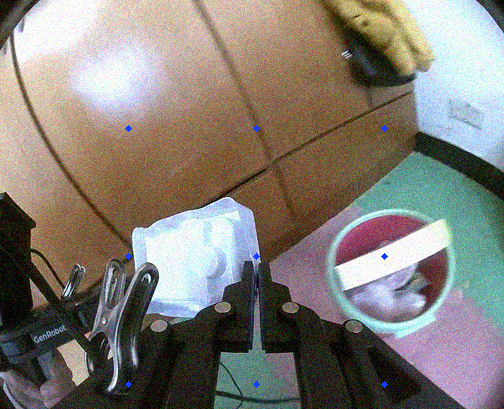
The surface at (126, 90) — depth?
28.4 cm.

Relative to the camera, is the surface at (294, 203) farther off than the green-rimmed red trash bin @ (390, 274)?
Yes.

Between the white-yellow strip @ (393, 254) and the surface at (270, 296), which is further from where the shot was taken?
The white-yellow strip @ (393, 254).

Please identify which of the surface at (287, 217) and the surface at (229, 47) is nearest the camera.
The surface at (229, 47).

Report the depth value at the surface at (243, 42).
32.4 cm.

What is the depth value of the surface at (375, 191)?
73.2 cm.

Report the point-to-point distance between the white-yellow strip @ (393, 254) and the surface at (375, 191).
53.2 cm.

